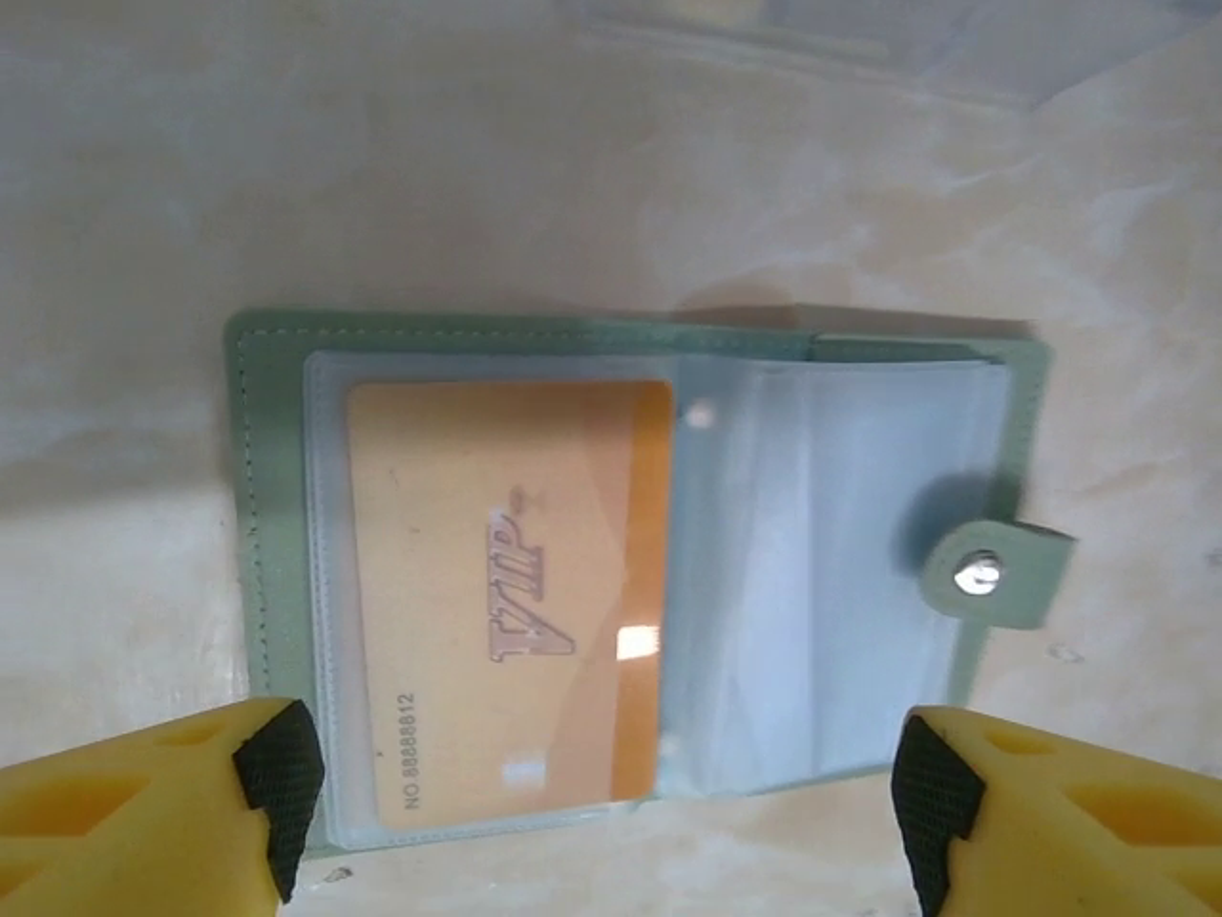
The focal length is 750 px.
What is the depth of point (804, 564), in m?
0.161
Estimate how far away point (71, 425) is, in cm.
11.8
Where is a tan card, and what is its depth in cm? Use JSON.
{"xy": [510, 497], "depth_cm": 12.9}
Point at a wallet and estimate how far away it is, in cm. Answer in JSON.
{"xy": [575, 568], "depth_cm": 13.6}
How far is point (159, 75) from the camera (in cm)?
10.8
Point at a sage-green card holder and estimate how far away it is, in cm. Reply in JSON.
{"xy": [850, 549], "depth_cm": 16.3}
